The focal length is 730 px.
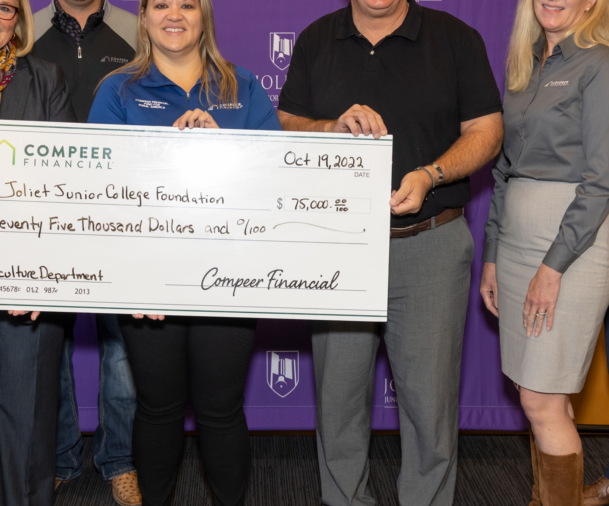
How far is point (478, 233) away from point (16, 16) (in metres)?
2.18

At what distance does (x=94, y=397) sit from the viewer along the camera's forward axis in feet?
11.4

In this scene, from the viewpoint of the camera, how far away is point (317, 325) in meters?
2.44

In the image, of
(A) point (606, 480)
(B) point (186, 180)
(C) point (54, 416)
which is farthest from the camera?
(A) point (606, 480)

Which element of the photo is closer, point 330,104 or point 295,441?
point 330,104

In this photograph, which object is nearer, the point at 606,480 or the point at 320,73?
the point at 320,73

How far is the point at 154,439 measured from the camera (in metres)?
2.28

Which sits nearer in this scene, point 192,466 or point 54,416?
point 54,416

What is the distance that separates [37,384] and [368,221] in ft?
3.86

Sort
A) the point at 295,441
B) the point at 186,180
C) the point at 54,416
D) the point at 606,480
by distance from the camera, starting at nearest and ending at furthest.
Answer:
the point at 186,180
the point at 54,416
the point at 606,480
the point at 295,441

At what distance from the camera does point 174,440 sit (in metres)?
2.30

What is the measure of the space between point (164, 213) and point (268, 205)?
0.97ft

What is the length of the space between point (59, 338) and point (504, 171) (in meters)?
1.55

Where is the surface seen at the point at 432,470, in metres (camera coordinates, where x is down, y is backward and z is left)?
(0.70, -2.38, -0.41)

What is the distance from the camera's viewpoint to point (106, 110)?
215 centimetres

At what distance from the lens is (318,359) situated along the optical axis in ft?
8.08

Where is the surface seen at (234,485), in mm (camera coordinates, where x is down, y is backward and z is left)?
(736, -2340, 221)

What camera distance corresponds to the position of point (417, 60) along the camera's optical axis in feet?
7.40

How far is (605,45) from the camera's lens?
2125mm

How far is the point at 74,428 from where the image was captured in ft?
9.99

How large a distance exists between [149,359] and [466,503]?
147cm

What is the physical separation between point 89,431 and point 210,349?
1.64 m

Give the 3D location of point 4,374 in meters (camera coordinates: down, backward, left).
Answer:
(0.38, -2.30, 0.94)
